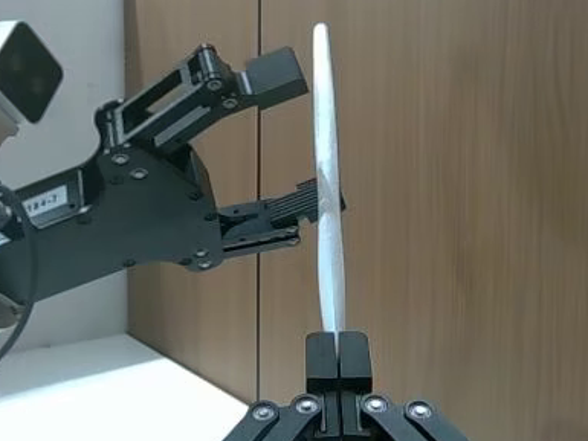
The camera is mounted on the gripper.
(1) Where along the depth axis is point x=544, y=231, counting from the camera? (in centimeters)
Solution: 38.1
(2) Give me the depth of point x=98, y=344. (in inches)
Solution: 33.4
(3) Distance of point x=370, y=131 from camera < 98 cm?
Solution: Yes
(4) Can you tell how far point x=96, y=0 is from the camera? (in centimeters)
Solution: 82.6
